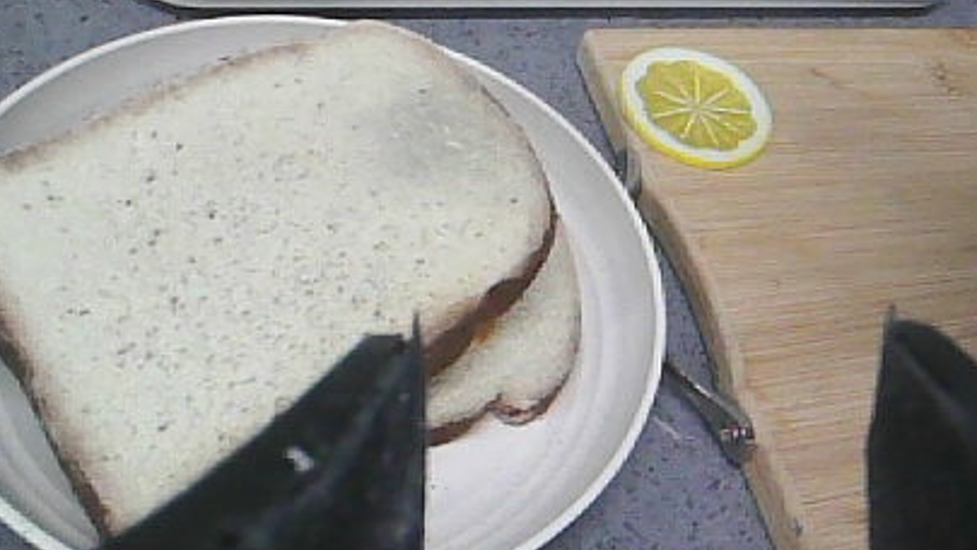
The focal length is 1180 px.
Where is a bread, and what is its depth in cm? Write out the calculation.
Position in the image: (177, 259)
Endpoints: (8, 363), (506, 114)
Span in pixels = sqrt((506 - 8)^2 + (363 - 114)^2) = 557 px
True span ≈ 13.8 cm
Distance from the camera = focal length * true span / span in pixels = 1180 * 13.8 / 557 = 29.2 cm
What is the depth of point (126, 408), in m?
0.265
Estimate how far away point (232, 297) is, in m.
0.286
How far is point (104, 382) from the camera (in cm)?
26.7
